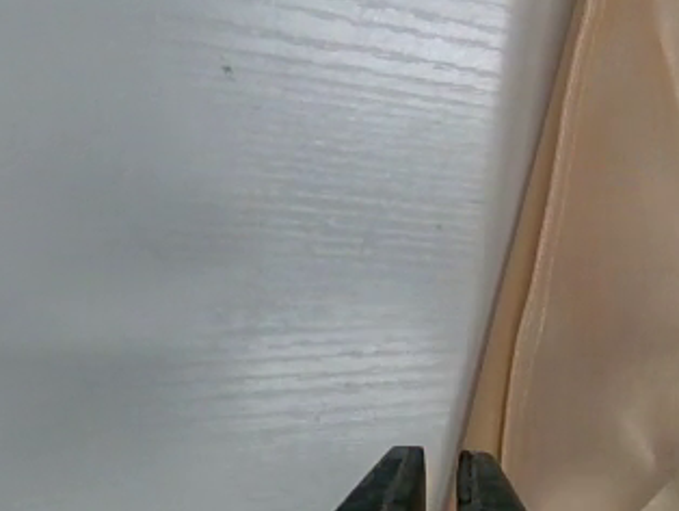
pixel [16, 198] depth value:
7.2 in
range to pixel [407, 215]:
8.3 in
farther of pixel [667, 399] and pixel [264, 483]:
Pixel [667, 399]
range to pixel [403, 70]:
8.0 in
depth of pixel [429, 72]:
8.1 in
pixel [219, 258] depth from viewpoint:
7.8 in
